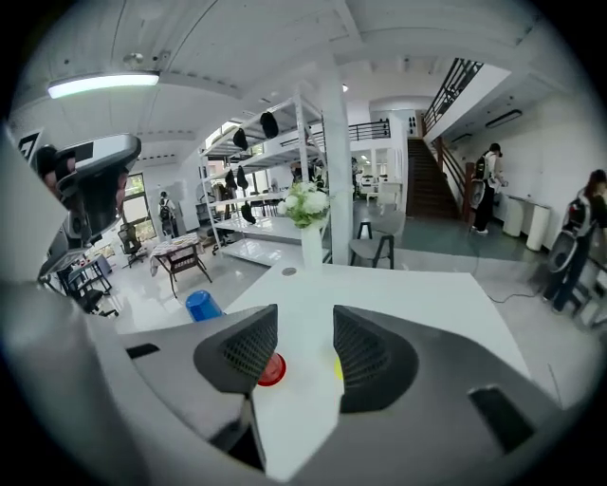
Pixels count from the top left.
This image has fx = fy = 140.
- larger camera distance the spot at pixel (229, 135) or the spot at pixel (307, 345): spot at pixel (229, 135)
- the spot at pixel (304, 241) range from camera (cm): 50.4
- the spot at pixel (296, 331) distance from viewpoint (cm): 30.6
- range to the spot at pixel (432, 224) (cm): 249.6
